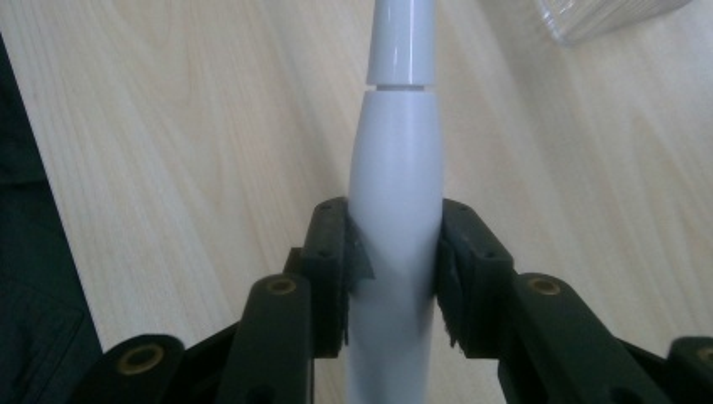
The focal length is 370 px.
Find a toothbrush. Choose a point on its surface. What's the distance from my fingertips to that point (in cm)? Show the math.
Where the fingertips would meet: at (384, 223), depth ≈ 11.2 cm
Toothbrush: at (397, 159), depth ≈ 8.3 cm
Forward = object depth - fingertip depth = 8.3 - 11.2 = -2.9 cm
Right of the fingertips ≈ 0.1 cm
Down from the fingertips ≈ -1.6 cm
Total distance = sqrt(forward^2 + right^2 + down^2) = sqrt((-2.9)^2 + 0.1^2 + (-1.6)^2) = 3.3 cm
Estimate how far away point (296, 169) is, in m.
0.160
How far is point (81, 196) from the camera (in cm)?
15.4
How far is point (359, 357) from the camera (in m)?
0.099
